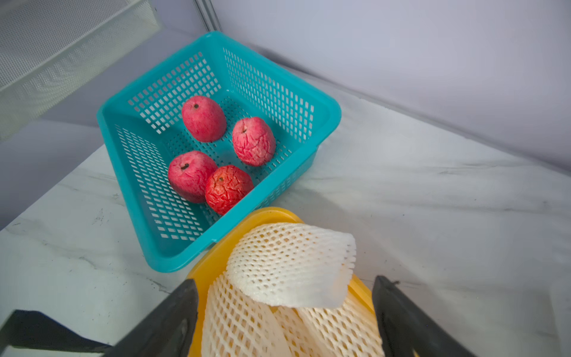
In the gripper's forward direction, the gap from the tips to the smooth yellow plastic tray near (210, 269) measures 4.0 in.
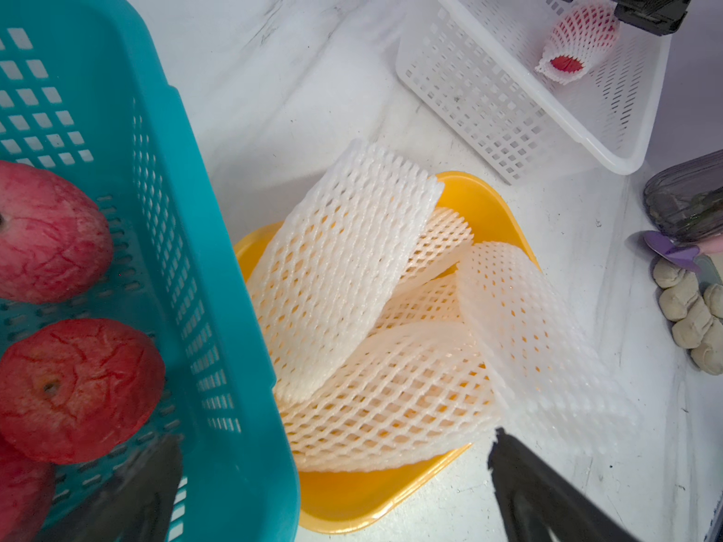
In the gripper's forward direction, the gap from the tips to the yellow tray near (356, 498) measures 1.6 in.
